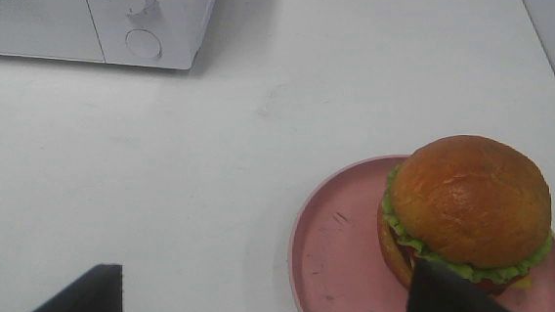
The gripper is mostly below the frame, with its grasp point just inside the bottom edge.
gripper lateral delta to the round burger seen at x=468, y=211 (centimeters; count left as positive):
-13
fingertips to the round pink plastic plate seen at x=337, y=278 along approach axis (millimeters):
221
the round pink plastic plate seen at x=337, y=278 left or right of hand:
right
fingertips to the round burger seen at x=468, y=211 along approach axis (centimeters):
17
